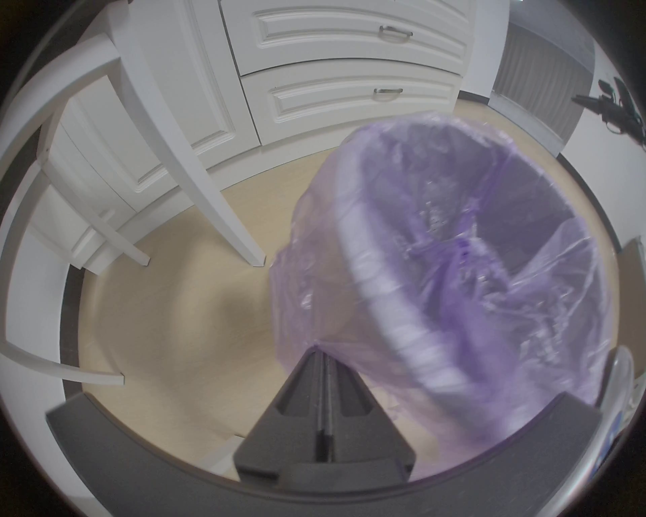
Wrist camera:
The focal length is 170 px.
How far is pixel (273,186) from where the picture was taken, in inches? About 17.1 in from the camera.
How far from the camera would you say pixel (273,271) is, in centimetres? Looks like 31.3 cm.
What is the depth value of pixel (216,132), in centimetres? Pixel (216,132) sits about 31.0 cm away.
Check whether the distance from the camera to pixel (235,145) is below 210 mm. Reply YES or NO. NO.
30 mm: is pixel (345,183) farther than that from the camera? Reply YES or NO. YES.
